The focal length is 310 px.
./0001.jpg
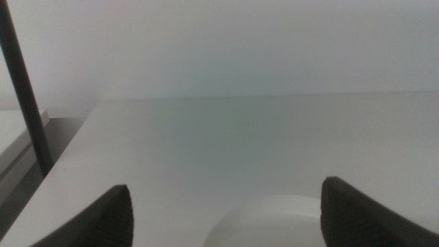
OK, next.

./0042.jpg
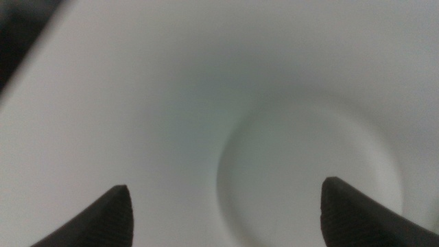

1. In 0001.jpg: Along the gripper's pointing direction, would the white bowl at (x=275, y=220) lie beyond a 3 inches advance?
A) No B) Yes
B) Yes
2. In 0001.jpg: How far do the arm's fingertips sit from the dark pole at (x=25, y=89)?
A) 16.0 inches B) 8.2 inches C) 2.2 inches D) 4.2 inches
A) 16.0 inches
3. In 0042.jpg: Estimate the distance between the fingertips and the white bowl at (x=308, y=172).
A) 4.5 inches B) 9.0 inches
B) 9.0 inches
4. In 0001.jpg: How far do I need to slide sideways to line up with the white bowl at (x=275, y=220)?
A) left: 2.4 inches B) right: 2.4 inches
B) right: 2.4 inches
